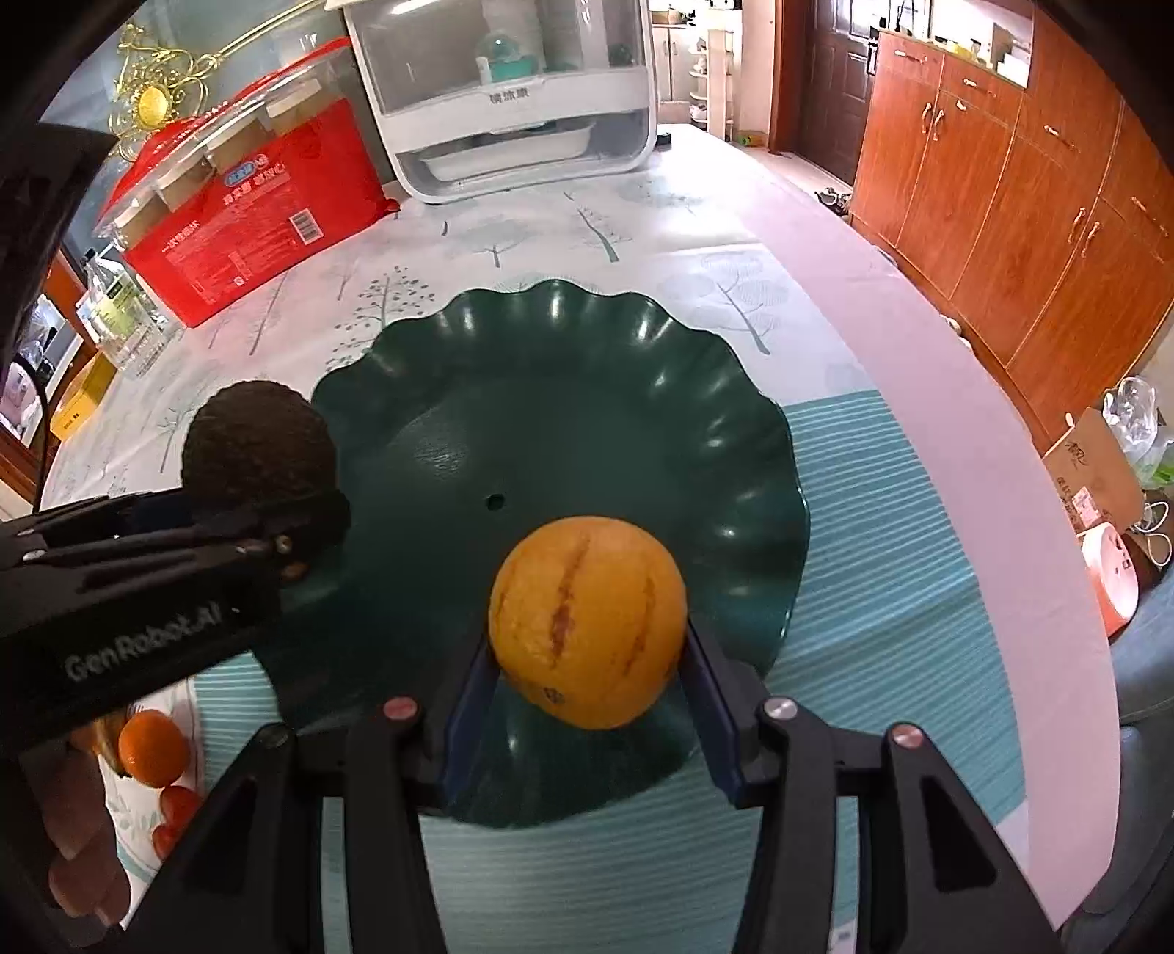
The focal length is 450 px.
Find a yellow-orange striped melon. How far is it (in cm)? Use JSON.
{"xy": [588, 632], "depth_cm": 9.0}
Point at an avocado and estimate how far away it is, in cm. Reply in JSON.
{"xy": [257, 448], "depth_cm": 10.8}
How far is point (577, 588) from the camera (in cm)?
9.2
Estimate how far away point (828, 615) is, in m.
0.153
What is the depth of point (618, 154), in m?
0.330
